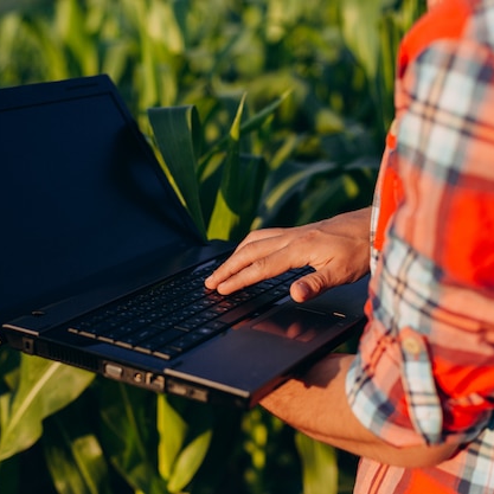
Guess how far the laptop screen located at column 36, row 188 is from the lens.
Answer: Estimated at 128 cm.
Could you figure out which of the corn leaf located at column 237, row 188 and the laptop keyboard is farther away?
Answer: The corn leaf, it's more distant.
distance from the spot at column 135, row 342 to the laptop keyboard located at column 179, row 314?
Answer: Around 8 cm, point to point.
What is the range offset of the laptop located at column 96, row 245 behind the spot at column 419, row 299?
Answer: The laptop located at column 96, row 245 is 38 cm farther back.
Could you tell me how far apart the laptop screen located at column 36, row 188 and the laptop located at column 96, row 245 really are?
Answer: Roughly 8 cm in a straight line.
